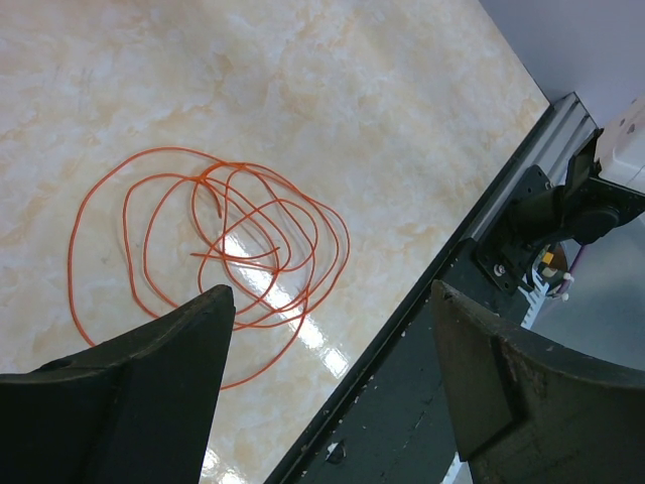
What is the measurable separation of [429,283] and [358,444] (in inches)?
6.68

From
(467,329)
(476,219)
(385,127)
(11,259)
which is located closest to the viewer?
(467,329)

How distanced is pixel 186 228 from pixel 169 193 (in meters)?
0.029

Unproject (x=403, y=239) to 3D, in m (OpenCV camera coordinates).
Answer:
(0.078, -0.003, 0.405)

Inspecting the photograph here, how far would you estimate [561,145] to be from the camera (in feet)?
1.938

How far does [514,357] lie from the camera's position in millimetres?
80

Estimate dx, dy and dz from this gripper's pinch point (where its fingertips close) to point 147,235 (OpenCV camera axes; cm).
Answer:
(-13.4, -2.4, 14.0)

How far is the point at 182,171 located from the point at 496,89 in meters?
0.450

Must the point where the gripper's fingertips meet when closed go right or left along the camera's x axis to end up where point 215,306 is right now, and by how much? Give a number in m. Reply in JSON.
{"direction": "left", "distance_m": 0.037}

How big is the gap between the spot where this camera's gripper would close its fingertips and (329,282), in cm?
20.4

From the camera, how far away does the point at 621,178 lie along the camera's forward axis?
13.45 inches

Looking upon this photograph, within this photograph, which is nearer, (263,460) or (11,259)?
(11,259)

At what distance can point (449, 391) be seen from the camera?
0.123 metres

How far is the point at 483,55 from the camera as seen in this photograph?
1.805ft

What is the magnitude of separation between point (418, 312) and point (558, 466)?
12.91 inches

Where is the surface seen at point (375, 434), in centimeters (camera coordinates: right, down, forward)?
(4.1, 16.4, 33.5)

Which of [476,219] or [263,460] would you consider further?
[476,219]

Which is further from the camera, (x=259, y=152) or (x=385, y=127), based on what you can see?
(x=385, y=127)

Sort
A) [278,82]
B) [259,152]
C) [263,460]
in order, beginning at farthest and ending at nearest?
1. [278,82]
2. [259,152]
3. [263,460]

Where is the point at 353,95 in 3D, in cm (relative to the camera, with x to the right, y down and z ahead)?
(2.7, -15.6, 41.7)

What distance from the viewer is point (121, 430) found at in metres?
0.071

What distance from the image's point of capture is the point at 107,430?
0.219 ft

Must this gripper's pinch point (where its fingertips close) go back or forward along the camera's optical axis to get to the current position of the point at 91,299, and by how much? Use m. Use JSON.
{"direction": "forward", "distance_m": 0.115}

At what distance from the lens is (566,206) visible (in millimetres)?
395

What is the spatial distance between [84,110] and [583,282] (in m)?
0.599

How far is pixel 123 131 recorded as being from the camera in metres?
0.298

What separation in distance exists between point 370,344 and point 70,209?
0.858 feet
